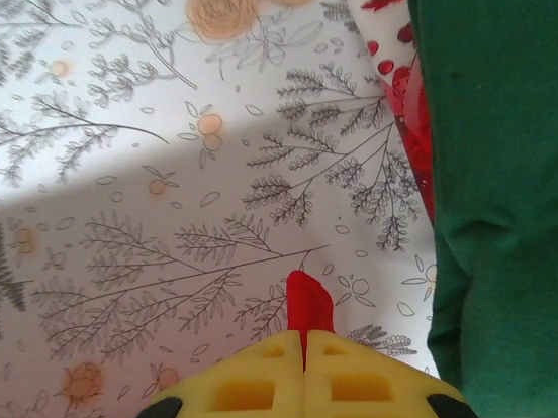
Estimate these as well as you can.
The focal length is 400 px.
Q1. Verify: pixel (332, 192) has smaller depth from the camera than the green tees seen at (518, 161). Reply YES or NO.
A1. NO

